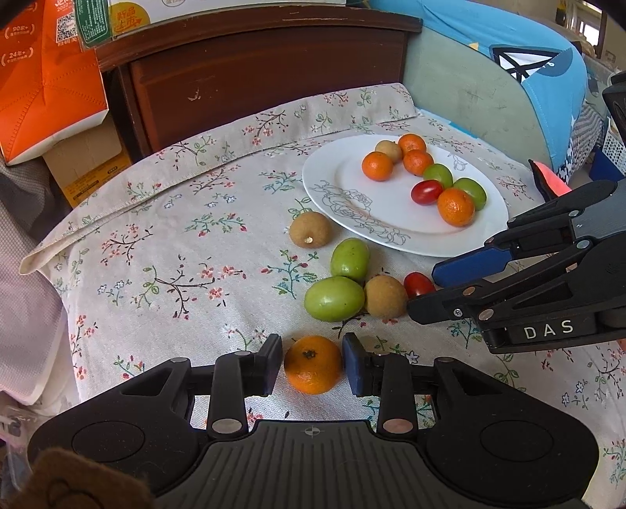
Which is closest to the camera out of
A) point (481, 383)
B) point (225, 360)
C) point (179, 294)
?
point (481, 383)

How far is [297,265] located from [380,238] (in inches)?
2.47

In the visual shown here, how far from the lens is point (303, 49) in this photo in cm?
30.1

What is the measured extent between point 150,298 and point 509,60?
0.54 metres

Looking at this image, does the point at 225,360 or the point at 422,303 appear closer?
the point at 225,360

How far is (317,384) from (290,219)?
0.15 meters

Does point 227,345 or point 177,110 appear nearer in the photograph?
point 227,345

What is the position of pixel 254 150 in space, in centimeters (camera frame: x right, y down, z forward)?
(-7.0, -14.2, 32.1)

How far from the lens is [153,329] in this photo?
6.91 inches

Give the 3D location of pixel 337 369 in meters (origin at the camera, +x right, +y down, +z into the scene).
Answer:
(0.012, 0.050, 0.142)

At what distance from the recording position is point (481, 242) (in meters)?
0.21

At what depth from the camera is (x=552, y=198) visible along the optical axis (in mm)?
270

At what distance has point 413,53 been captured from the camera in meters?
0.40

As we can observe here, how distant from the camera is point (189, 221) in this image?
24.4cm

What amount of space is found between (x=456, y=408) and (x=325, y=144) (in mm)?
297

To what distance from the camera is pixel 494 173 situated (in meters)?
0.32

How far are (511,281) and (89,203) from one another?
0.36m

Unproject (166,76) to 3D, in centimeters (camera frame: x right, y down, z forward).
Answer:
(-15.7, -20.8, 23.3)

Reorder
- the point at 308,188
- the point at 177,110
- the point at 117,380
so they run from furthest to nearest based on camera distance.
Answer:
the point at 177,110
the point at 308,188
the point at 117,380

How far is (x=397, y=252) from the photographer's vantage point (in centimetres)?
21.9

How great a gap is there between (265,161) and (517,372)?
31.3 cm

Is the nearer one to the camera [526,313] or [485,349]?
[526,313]

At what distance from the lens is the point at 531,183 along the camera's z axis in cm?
31.1
